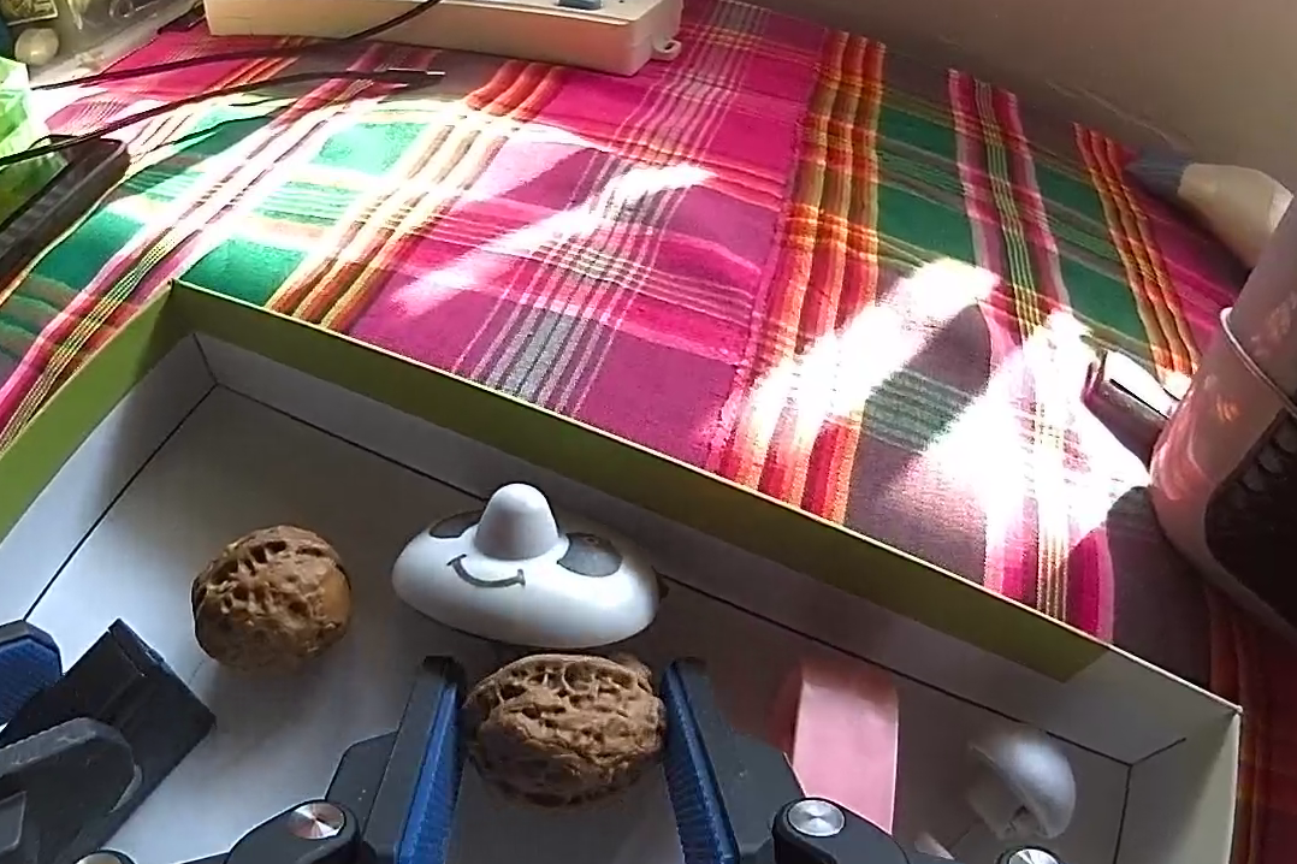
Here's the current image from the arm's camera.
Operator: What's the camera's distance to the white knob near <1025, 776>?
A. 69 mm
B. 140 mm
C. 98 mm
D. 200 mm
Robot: C. 98 mm
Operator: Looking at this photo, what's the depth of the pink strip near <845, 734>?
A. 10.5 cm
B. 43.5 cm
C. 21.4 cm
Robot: A. 10.5 cm
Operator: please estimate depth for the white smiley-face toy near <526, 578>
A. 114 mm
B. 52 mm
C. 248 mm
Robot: A. 114 mm
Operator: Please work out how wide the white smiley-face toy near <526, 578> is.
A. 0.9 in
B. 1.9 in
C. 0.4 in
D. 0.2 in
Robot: A. 0.9 in
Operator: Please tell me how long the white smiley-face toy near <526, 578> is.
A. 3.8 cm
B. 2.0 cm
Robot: A. 3.8 cm
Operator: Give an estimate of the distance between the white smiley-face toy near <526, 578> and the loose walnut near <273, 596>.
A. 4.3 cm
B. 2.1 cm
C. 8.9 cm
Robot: A. 4.3 cm
